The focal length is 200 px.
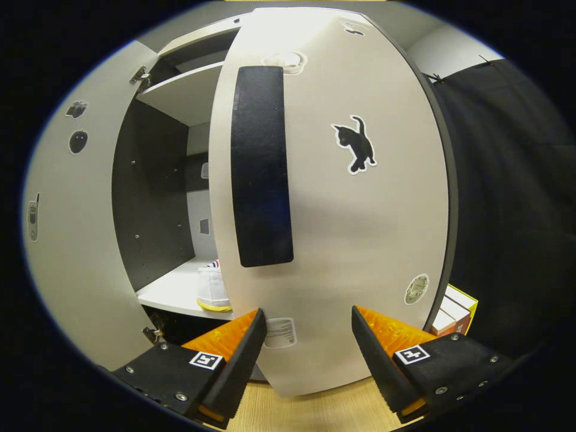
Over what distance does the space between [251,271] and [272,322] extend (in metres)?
0.065

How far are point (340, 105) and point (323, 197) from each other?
0.101 meters

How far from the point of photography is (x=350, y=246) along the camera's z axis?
15.9 cm

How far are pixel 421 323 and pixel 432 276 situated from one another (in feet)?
0.323

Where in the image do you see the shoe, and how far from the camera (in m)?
(212, 288), 0.219 m

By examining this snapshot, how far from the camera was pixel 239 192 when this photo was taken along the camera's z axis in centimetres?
13.0

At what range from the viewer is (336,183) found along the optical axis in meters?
0.152

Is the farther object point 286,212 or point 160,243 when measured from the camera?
point 160,243

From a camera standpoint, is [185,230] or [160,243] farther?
[185,230]

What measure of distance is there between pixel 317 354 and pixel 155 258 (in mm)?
370

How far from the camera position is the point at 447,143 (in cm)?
15.7

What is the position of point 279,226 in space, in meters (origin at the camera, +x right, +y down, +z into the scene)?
(-0.006, 0.008, 0.135)

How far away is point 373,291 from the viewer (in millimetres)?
167

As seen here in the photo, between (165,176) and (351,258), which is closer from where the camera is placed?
(351,258)

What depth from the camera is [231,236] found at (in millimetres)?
146

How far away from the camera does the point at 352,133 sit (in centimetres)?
14.8

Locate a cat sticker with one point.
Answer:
(357, 144)

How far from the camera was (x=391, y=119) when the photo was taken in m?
0.150

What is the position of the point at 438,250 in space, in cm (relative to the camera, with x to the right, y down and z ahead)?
(17.8, 4.6, 17.2)

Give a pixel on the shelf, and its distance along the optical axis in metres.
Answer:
(170,294), 0.262 metres
